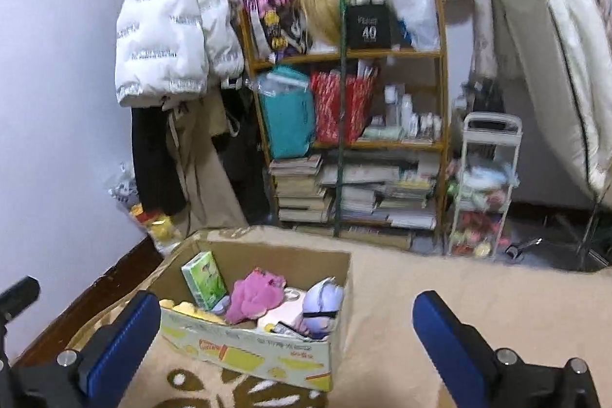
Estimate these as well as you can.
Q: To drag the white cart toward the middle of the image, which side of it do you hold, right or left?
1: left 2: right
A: 1
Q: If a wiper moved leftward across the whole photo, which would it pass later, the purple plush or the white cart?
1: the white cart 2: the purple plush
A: 2
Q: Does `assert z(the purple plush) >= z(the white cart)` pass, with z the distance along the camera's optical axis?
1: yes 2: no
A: 2
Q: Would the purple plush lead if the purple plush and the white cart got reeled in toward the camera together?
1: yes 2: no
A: 1
